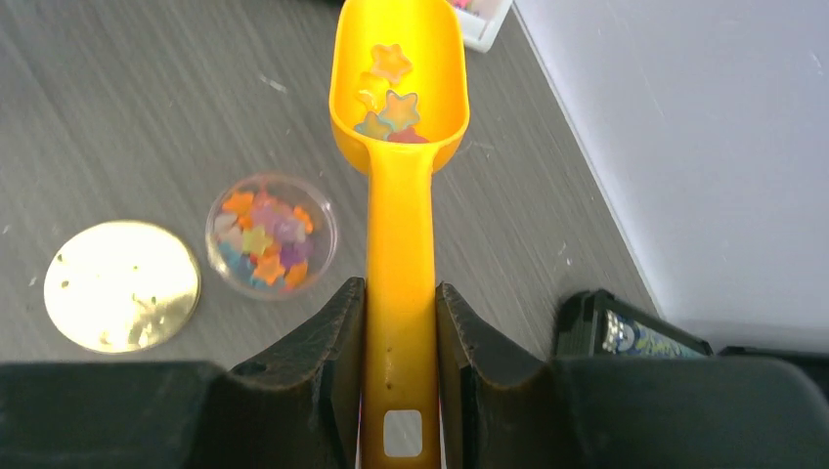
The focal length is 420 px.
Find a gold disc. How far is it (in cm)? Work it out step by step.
Pixel: (122, 282)
Endpoints: (122, 221), (122, 352)
Size in pixels = 352 - 221 = 131 px
Actual size ≈ 8.3 cm
Depth = focal length × actual size / size in pixels = 420 × 8.3 / 131 = 26.6 cm
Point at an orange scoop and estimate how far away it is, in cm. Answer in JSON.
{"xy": [410, 23], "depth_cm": 19.5}
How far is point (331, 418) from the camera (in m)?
0.073
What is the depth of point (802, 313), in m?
0.445
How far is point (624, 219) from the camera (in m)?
0.545
